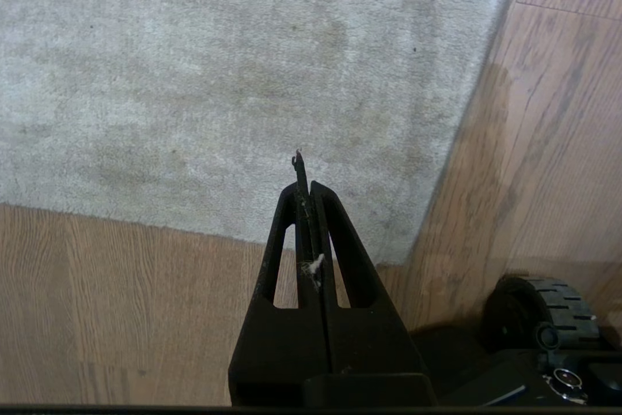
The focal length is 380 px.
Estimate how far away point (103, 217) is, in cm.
51.9
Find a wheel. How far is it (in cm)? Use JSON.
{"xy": [532, 300], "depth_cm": 46.4}
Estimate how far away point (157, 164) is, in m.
0.480
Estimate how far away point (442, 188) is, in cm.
49.3
